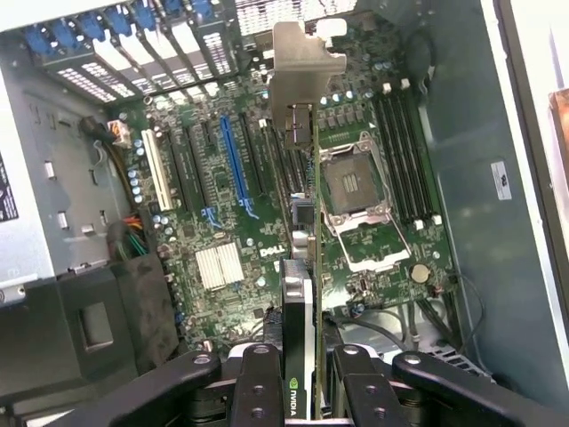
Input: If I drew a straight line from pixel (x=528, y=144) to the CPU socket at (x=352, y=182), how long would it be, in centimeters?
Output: 17
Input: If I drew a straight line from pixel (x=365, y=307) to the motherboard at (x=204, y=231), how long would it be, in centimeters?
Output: 19
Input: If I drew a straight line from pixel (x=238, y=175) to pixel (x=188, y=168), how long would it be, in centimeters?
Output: 6
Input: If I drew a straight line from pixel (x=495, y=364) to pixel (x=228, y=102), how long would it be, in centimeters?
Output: 39
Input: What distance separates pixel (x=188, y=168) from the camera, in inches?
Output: 15
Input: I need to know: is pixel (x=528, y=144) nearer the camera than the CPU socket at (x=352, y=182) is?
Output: yes
